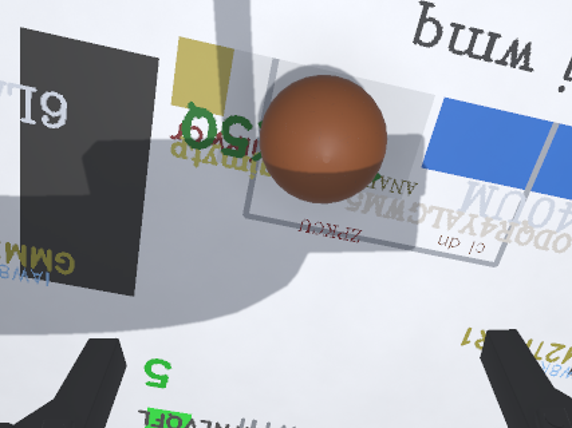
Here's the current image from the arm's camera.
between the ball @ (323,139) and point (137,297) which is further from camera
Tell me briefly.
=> Point (137,297) is further away.
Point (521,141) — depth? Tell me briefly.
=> It's about 0.295 m away.
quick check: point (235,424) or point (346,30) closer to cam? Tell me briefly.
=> It looks like point (346,30) is nearer.
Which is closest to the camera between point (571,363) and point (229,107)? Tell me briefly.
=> Point (229,107) sits closer.
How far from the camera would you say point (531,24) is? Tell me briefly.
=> Depth: 0.269 m.
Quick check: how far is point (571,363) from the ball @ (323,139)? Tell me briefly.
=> About 0.272 m apart.
